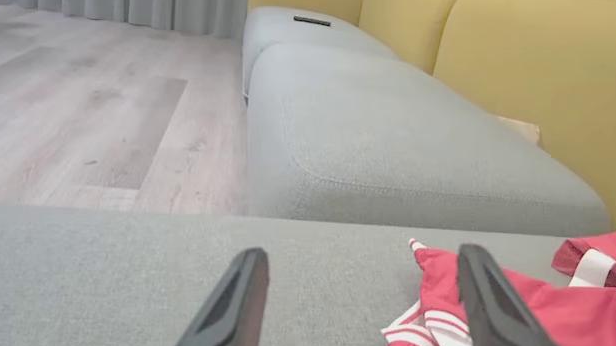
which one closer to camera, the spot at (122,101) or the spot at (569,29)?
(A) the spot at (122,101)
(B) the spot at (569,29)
B
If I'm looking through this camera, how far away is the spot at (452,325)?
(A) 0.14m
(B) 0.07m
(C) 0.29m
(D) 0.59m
C
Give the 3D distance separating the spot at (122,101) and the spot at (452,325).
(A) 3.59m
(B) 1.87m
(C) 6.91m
B
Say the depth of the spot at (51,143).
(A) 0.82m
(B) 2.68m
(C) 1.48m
C
